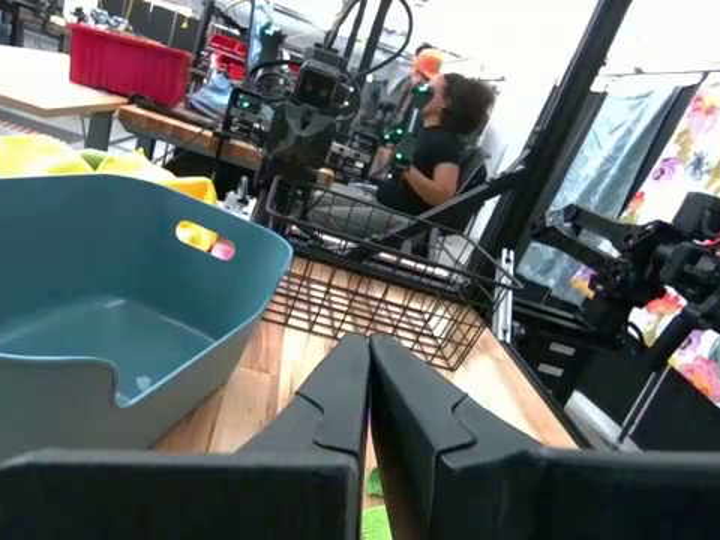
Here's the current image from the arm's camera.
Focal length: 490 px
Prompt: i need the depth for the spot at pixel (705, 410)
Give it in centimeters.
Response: About 223.2 centimeters.

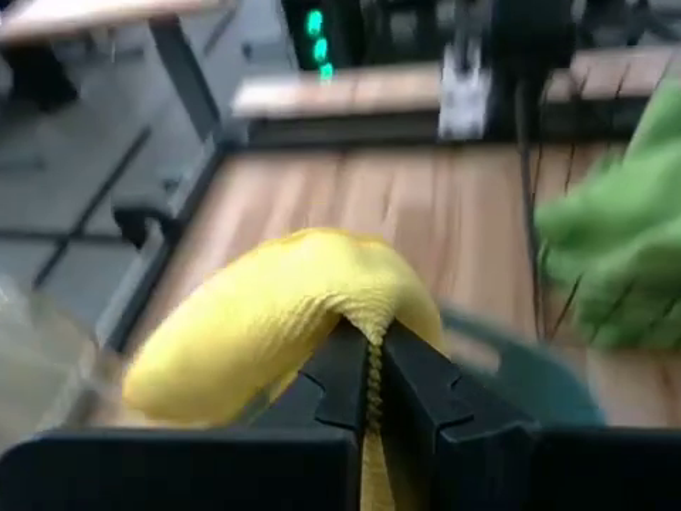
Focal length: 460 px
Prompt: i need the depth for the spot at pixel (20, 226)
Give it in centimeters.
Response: About 224.3 centimeters.

